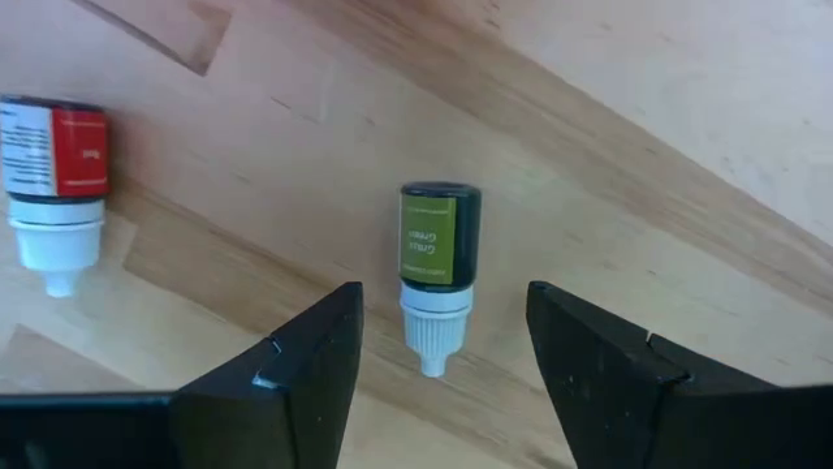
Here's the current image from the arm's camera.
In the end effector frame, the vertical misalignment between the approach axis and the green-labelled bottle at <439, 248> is 2.0 cm up.
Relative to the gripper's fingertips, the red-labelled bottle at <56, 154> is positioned 9.0 cm left, 3.9 cm up and 0.2 cm back.
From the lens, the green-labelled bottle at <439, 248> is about 9.4 cm away.
